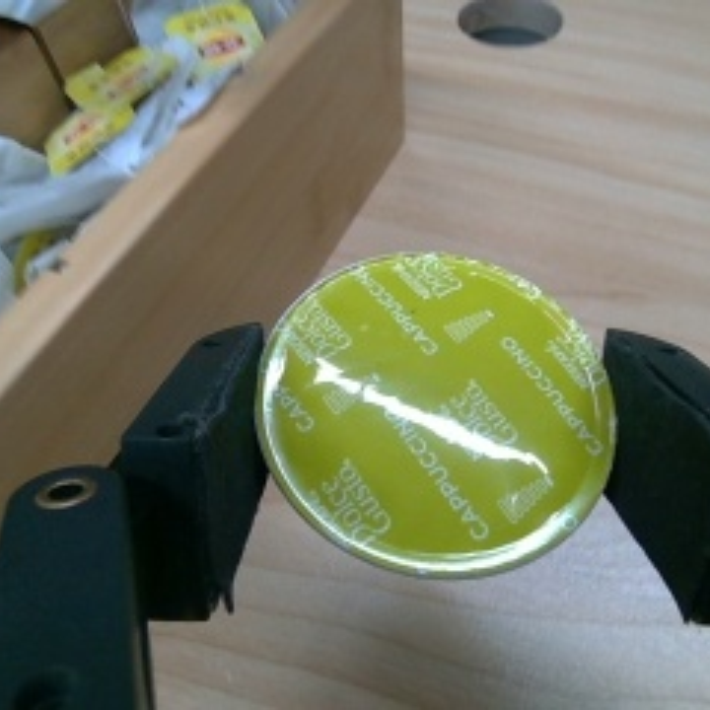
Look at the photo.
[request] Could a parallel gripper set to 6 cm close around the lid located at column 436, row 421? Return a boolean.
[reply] true
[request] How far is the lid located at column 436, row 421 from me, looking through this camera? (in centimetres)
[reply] About 8.1 cm.
